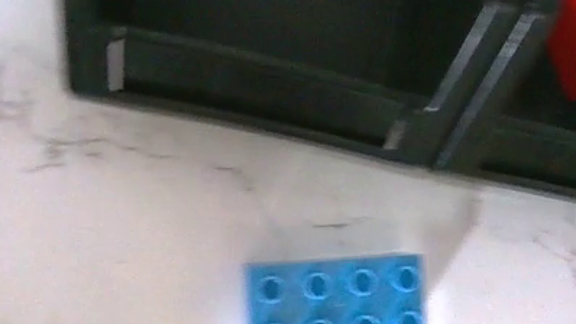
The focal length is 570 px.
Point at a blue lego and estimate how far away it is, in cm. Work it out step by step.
Position in the image: (349, 303)
Endpoints: (249, 310), (422, 299)
Size in pixels = √((422 - 249)² + (310 - 299)²) = 173 px
Physical size ≈ 6.2 cm
Distance = focal length × physical size / size in pixels = 570 × 6.2 / 173 = 20.4 cm
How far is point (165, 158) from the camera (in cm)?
20.7
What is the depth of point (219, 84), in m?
0.18
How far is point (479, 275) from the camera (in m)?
0.23
